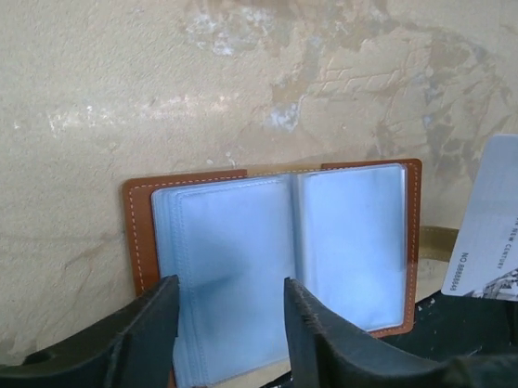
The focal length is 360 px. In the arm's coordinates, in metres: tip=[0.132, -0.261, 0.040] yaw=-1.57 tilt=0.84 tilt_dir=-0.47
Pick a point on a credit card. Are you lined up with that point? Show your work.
Credit card: at (504, 223)
Spot straight below the gripper: (212, 274)
Offset right in the image ≈ 0.109 m
Offset up in the image ≈ 0.026 m
Image right, in the arm's axes = (cos(yaw), sin(yaw)) = (cos(-1.57), sin(-1.57)) = (0.001, -1.000)
Image up, in the arm's axes = (-sin(yaw), cos(yaw)) = (1.000, 0.001)
Move = offset right × image right + offset up × image up = 0.109 × (0.001, -1.000) + 0.026 × (1.000, 0.001) = (0.026, -0.109) m
Goal = tip + move = (0.132, -0.261) + (0.026, -0.109) = (0.158, -0.370) m
Length of the move = √(0.026² + (-0.109)²) = 0.112 m
Lined up (within 0.02 m)? 0.112 ≥ 0.02, so no
